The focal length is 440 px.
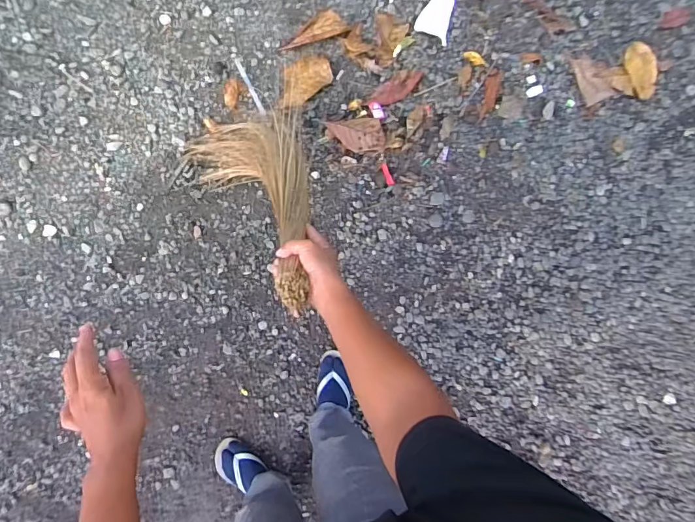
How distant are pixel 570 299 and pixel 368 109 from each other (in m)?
0.82

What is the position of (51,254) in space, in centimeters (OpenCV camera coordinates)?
(-79.3, -1.7, 119.0)

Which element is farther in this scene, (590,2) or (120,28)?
(590,2)

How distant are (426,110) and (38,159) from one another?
107.3 cm

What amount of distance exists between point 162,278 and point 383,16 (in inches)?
38.25

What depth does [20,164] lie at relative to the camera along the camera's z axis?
3.896 ft

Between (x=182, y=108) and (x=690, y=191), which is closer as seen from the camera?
(x=182, y=108)

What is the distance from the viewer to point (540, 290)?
1.32 m

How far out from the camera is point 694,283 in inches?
54.53

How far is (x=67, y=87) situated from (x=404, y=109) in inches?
36.41

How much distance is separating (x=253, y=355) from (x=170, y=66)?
0.83 meters

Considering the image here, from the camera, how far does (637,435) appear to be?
4.405 feet

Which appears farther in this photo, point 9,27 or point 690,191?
point 690,191

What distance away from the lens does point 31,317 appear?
1183 mm

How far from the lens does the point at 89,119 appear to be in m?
1.20

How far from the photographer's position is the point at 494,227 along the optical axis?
1301mm

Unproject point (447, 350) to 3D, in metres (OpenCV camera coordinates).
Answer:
(0.289, 0.258, 1.276)

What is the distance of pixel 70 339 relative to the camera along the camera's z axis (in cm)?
119.3

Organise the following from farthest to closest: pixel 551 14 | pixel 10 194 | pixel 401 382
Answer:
pixel 551 14
pixel 10 194
pixel 401 382

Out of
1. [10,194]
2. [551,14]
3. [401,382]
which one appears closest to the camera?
[401,382]

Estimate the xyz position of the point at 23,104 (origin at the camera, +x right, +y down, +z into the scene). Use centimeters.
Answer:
(-86.9, -42.0, 119.1)

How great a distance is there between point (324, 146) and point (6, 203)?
87.2 centimetres

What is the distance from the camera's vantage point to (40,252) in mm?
1187
